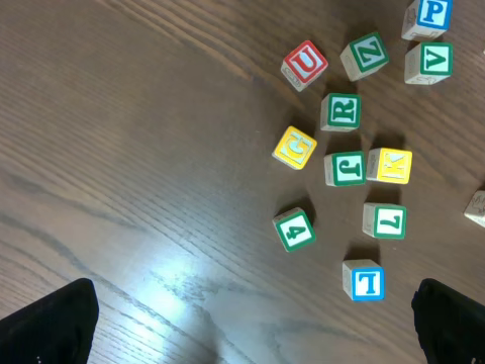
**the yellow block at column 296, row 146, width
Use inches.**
Around 1.2 in.

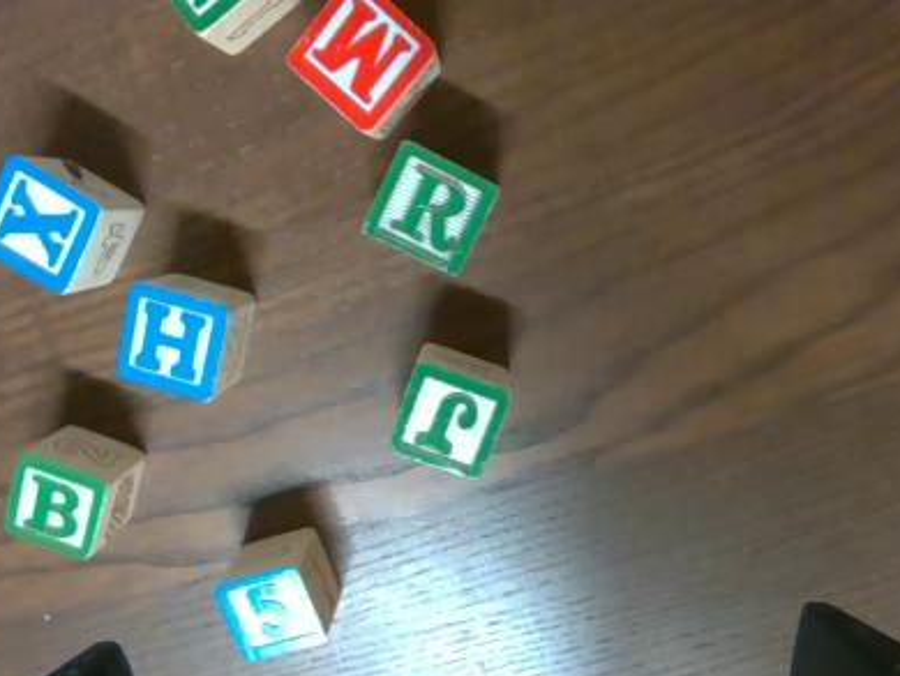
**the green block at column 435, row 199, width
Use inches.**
Around 1.2 in.

